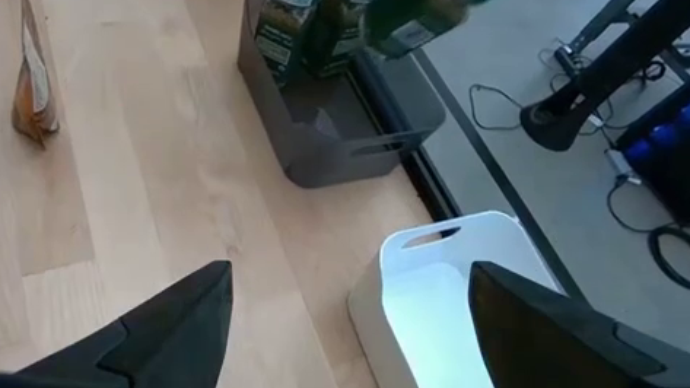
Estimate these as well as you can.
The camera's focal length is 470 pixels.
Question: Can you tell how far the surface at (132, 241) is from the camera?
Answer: roughly 34.2 centimetres

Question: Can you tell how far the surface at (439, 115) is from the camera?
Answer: roughly 43.3 centimetres

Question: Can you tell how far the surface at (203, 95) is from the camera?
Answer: roughly 44.2 centimetres

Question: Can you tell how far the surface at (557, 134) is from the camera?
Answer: roughly 211.3 centimetres

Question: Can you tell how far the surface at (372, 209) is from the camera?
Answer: roughly 44.8 centimetres

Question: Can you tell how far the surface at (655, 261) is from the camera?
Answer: roughly 194.1 centimetres

